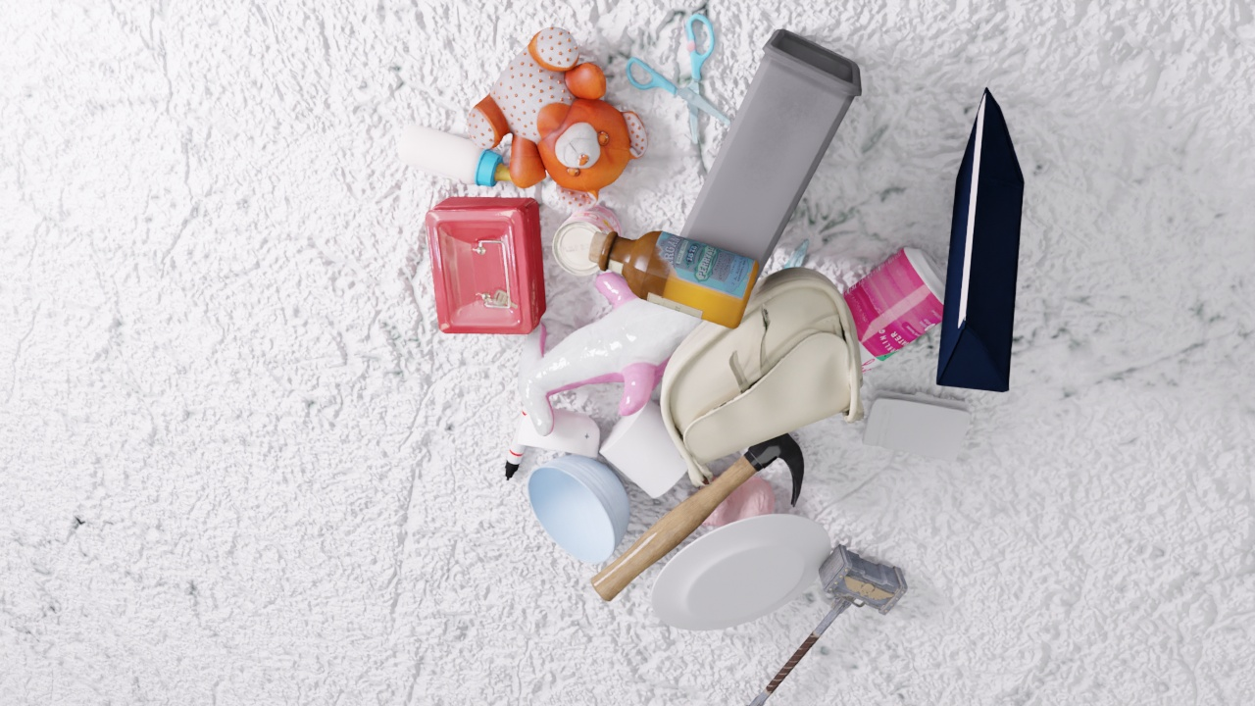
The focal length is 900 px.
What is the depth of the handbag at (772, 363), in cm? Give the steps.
Edge pixels: (661, 412), (855, 329)
True size ~ 22.0 cm
Apparent size = sqrt((855 - 661)**2 + (412 - 329)**2) = 211 px
Distance = focal length * true size / apparent size = 900 * 22.0 / 211 = 93.8 cm
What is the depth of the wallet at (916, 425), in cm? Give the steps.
Edge pixels: (867, 415), (967, 434)
True size ~ 12.1 cm
Apparent size = sqrt((967 - 867)**2 + (434 - 415)**2) = 102 px
Distance = focal length * true size / apparent size = 900 * 12.1 / 102 = 106.8 cm
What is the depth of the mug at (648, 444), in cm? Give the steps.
Edge pixels: (618, 419), (681, 478)
True size ~ 10.8 cm
Apparent size = sqrt((681 - 618)**2 + (478 - 419)**2) = 86 px
Distance = focal length * true size / apparent size = 900 * 10.8 / 86 = 113.0 cm
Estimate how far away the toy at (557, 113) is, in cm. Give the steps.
Edge pixels: (505, 68), (613, 182)
True size ~ 17.2 cm
Apparent size = sqrt((613 - 505)**2 + (182 - 68)**2) = 157 px
Distance = focal length * true size / apparent size = 900 * 17.2 / 157 = 98.6 cm
